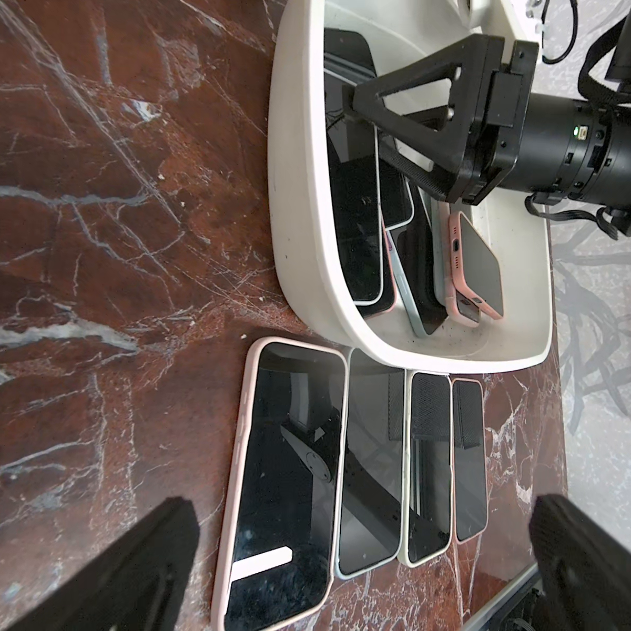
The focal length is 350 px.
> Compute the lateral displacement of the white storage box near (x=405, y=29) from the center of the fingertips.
3.7 cm right
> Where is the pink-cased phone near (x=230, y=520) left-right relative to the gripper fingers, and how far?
7.0 cm left
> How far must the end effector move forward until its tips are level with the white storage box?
31.2 cm
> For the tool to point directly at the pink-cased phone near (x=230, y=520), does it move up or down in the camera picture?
down
